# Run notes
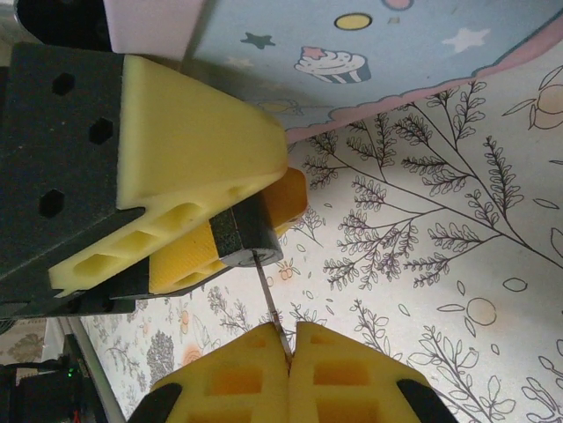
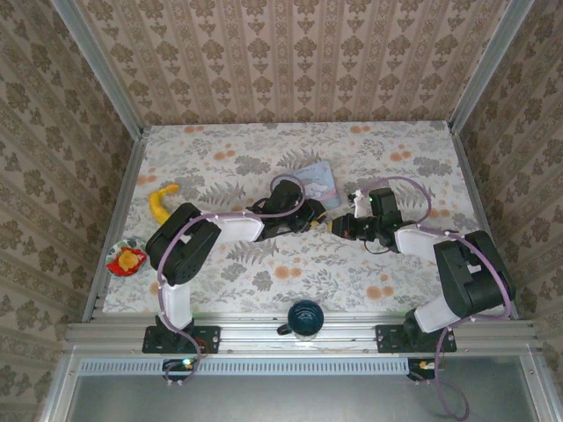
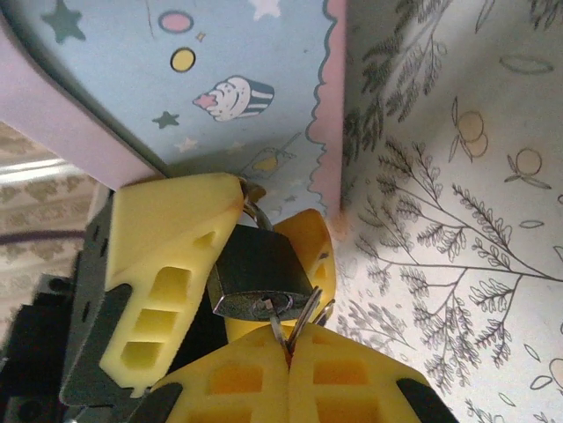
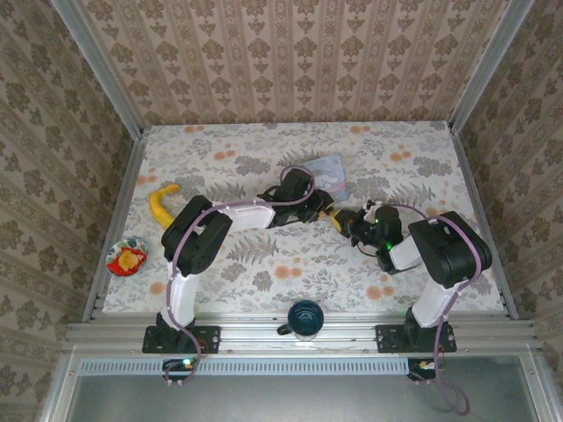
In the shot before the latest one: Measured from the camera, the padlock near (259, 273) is 9.8 centimeters away.
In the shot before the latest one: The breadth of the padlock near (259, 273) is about 3.0 centimeters.
